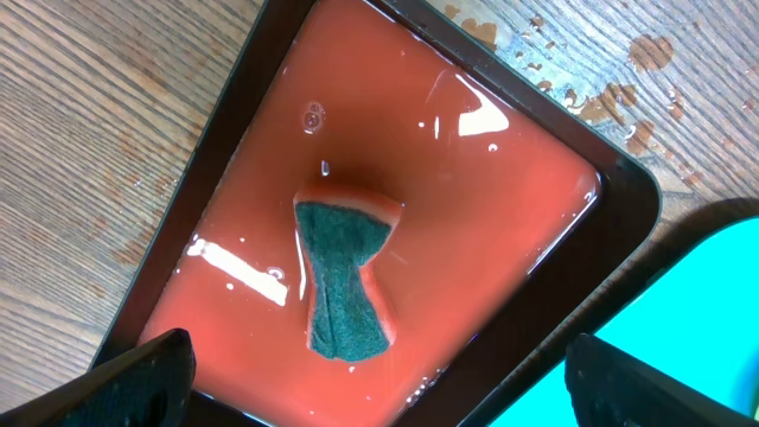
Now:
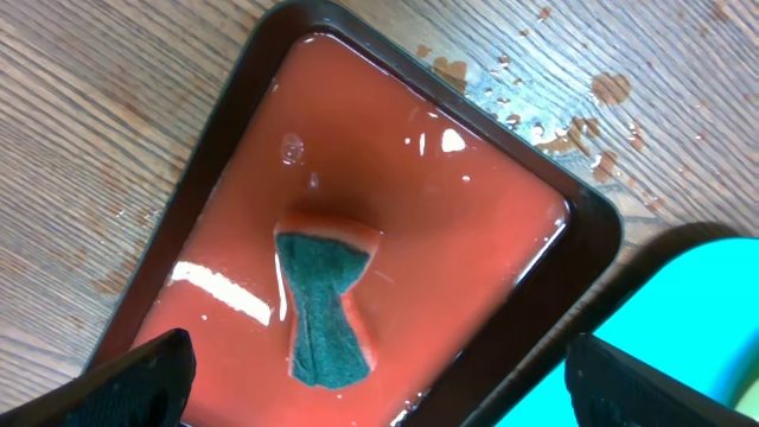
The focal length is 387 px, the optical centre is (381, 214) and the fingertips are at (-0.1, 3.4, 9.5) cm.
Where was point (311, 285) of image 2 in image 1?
[330, 256]
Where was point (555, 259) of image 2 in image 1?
[582, 236]
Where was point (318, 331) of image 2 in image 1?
[337, 304]
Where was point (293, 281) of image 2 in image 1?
[313, 252]
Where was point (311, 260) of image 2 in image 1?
[331, 230]
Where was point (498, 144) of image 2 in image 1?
[529, 111]
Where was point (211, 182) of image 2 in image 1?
[230, 149]
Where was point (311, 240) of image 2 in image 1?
[332, 209]
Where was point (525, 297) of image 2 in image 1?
[548, 276]
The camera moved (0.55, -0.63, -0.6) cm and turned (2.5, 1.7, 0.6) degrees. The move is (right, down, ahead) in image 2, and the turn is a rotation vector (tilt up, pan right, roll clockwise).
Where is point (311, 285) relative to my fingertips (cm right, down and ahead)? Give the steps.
Same point in image 1: (330, 256)
Lens distortion: small
Corrected for the turn = (330, 256) rotated by (-2.5, -1.7, -0.6) degrees = (318, 274)
Disparity in y = 274 - 285 = -11 px
Pixels from centre = 274 - 214 = 60 px
Depth = (focal length · move down - pixels from centre · move ahead) / disparity = (387 · (-0.63) - 60 · (-0.6)) / (-11) = (-243.81 - (-36)) / (-11) = -207.81 / (-11) = 18.9 cm
Right of the camera = (x - centre x) · depth / focal length = (311 - 381) · 18.9 / 387 = -3.4 cm
Down from the camera = (y - centre y) · depth / focal length = (285 - 214) · 18.9 / 387 = 3.5 cm
From the fingertips = (right, down, depth) - fingertips = (-3.4, 3.5, 18.9) - (-0.1, 3.4, 9.5) = (-3.3, 0.1, 9.4) cm
Between the fingers? no
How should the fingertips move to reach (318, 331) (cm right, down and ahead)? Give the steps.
Same point in image 1: (337, 304)
Lens distortion: small
Corrected for the turn = (337, 304) rotated by (-2.5, -1.7, -0.6) degrees = (326, 323)
Disparity in x = 326 - 318 = 8 px, too small to triangulate
Depth by eye ≈ 20.4 cm
Right of the camera = (x - centre x) · depth / focal length = (318 - 381) · 20.4 / 387 = -3.3 cm
Down from the camera = (y - centre y) · depth / focal length = (331 - 214) · 20.4 / 387 = 6.2 cm
From the fingertips = (right, down, depth) - fingertips = (-3.3, 6.2, 20.4) - (-0.1, 3.4, 9.5) = (-3.2, 2.8, 10.9) cm
Between the fingers? no
